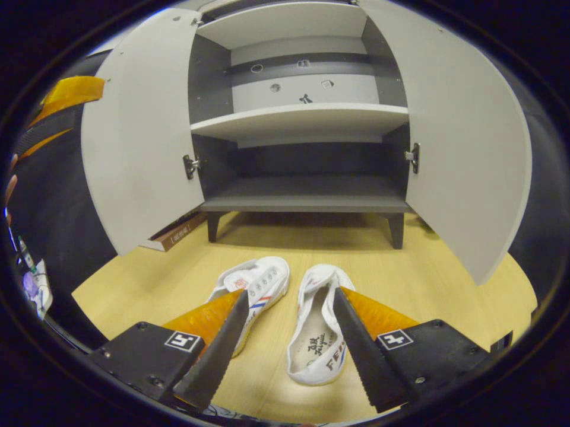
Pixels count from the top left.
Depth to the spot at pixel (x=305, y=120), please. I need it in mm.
Close to 155 millimeters.
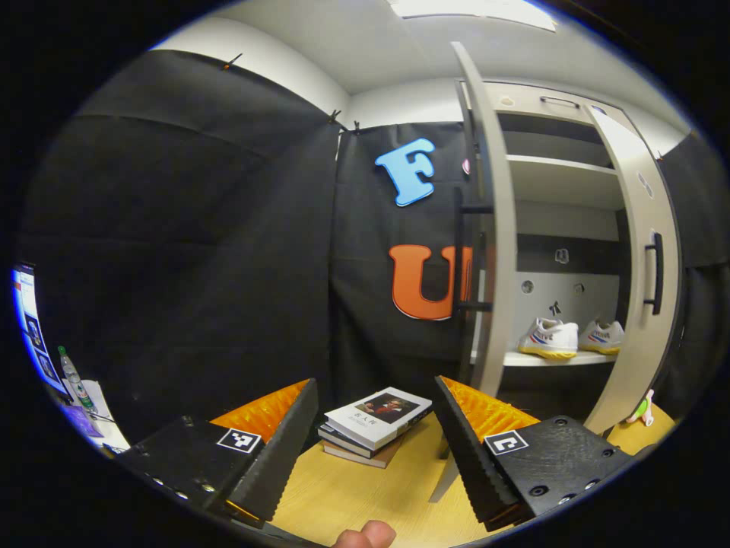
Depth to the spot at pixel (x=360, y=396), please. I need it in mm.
Close to 962 millimeters.
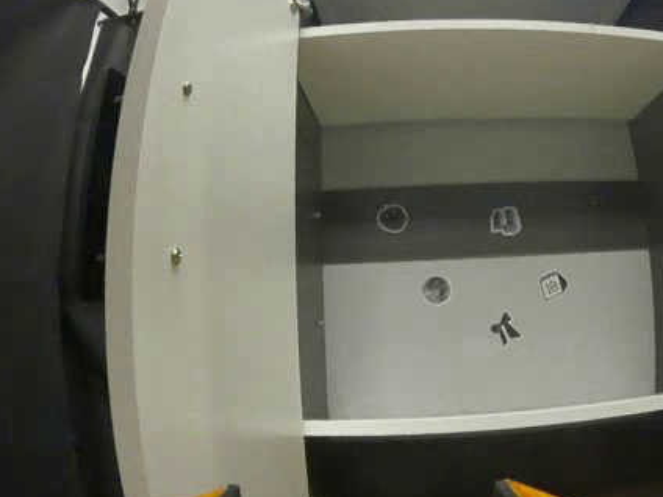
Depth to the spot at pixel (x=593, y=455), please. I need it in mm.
Close to 594 millimeters.
